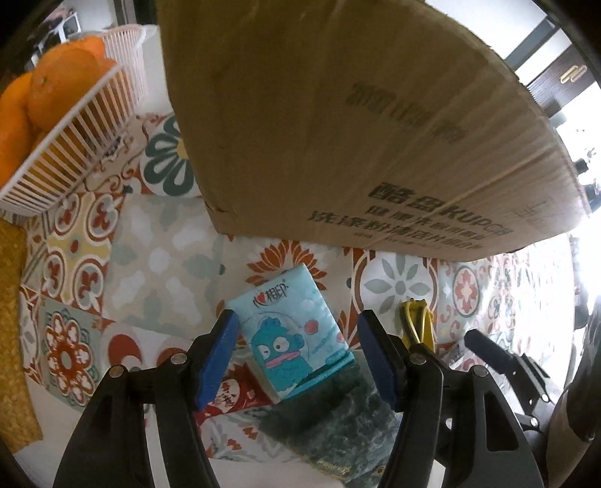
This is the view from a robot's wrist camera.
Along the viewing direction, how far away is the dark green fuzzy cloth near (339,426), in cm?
11.1

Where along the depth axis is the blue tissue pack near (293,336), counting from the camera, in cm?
12.2

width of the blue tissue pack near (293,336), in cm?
5.0

